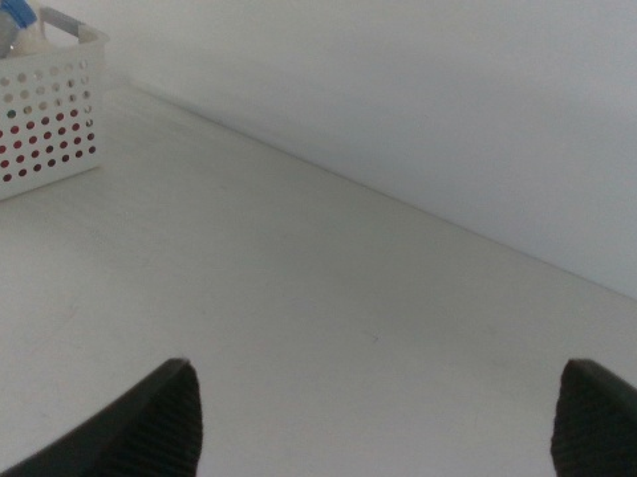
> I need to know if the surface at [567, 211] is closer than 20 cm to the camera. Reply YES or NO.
NO.
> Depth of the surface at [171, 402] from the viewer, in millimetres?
Close to 103 mm.
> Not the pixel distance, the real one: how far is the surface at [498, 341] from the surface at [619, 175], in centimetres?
They're about 18.9 cm apart.
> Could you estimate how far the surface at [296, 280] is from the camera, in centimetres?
Close to 56.1 cm.
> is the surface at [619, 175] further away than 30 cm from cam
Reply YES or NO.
YES.
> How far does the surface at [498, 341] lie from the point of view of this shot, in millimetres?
It's 520 mm away.
